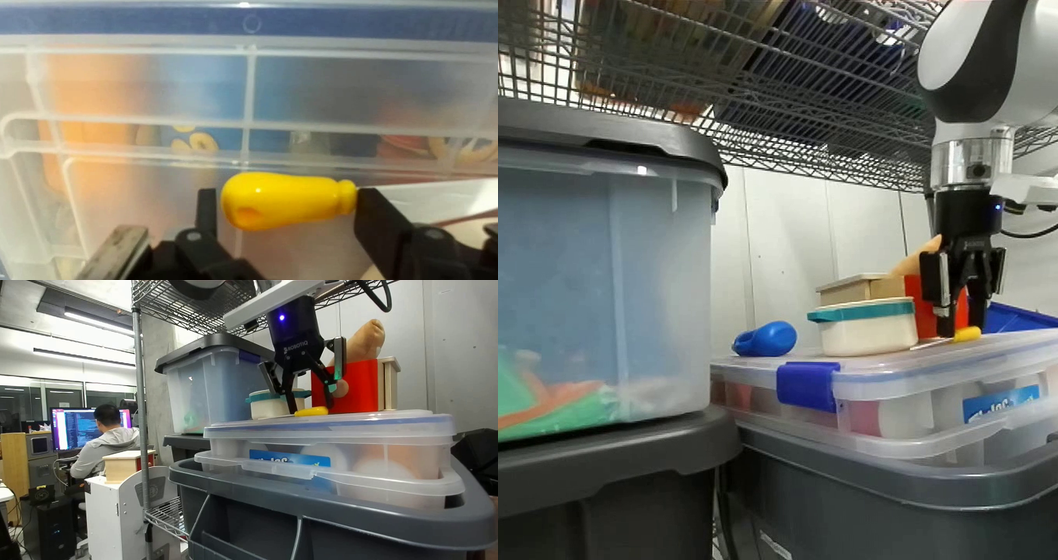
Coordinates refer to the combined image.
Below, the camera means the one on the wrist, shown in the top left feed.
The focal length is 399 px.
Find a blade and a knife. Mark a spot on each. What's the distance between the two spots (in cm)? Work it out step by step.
Blade: pixel (471, 195), depth ~ 16.8 cm
Knife: pixel (329, 198), depth ~ 16.0 cm
Gap across the image ~ 6.1 cm
Depth gap = 16.8 - 16.0 = 0.8 cm
Straight-line distance = sqrt(gap across the image**2 + depth gap**2) = sqrt(6.1**2 + 0.8**2) = 6.2 cm
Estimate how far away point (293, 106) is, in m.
0.15
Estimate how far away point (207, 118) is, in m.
0.16
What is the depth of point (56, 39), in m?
0.15
